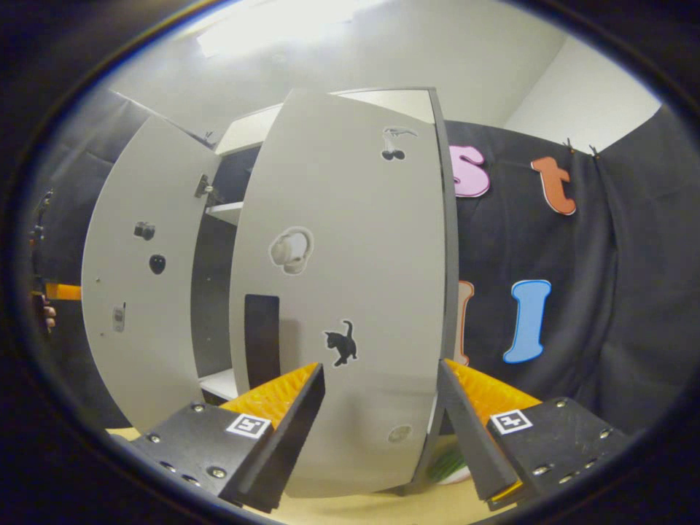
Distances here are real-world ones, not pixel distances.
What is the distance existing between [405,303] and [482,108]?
7.458 feet

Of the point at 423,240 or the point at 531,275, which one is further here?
the point at 531,275

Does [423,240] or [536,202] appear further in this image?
[536,202]

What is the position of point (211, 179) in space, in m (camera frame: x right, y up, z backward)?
(-0.332, 0.218, -0.448)

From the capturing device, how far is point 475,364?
585mm

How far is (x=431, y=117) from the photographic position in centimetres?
34.7

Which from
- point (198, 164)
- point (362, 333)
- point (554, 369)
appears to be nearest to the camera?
point (362, 333)

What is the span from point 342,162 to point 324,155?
0.085 ft

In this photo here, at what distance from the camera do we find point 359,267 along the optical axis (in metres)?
0.267

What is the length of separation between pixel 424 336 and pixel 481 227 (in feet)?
1.700

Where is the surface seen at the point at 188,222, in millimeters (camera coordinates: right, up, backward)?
(-347, 96, -406)

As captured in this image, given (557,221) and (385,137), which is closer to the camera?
(385,137)

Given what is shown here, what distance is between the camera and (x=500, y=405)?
0.072m

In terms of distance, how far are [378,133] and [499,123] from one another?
2.278 meters

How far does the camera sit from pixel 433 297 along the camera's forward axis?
0.935 feet

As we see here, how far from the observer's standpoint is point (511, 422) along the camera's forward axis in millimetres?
52

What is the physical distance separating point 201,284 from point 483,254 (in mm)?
762

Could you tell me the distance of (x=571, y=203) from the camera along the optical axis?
0.552m

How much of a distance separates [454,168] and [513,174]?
0.229 metres

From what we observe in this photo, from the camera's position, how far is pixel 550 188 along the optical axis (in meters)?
0.581

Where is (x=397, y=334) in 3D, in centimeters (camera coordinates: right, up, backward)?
(5.6, -10.0, -26.9)

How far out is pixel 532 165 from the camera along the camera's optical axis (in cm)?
60.7

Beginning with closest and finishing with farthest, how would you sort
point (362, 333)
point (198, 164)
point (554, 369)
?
point (362, 333) → point (198, 164) → point (554, 369)
